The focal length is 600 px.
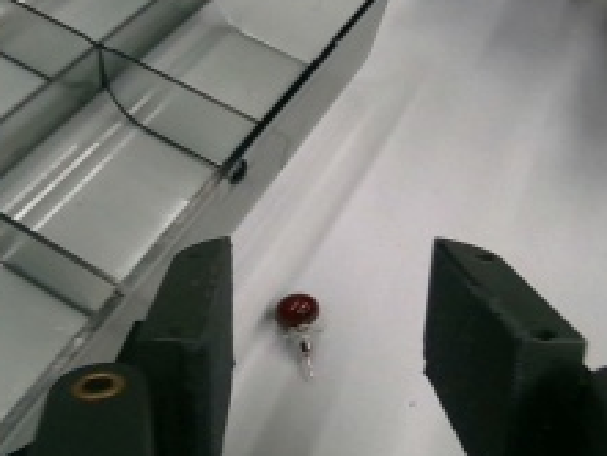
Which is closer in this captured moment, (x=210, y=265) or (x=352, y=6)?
(x=210, y=265)

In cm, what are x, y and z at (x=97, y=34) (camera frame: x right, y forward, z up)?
(-7.1, 20.5, 6.7)

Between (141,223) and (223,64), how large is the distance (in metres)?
0.072

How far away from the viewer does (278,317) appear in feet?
0.484

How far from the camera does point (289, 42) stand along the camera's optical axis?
21.4 centimetres

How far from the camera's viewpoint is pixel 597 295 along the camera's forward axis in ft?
0.587

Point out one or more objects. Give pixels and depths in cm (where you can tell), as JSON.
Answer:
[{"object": "clear divided box", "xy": [39, 127]}, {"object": "short metal pin", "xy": [298, 317], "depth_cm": 14.7}]

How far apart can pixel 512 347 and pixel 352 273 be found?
0.098m

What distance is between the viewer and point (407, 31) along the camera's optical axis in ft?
0.779

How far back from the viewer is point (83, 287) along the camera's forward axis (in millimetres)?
137

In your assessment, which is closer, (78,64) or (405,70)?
(78,64)

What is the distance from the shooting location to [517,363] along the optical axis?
7.0 centimetres

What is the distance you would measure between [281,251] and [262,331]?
0.083ft

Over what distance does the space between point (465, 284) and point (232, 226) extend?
0.088 meters

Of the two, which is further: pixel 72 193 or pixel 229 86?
pixel 229 86

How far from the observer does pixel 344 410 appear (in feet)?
0.475

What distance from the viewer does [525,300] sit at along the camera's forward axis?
0.256 ft

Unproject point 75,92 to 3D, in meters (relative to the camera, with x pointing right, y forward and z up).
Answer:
(-0.071, 0.183, 0.042)
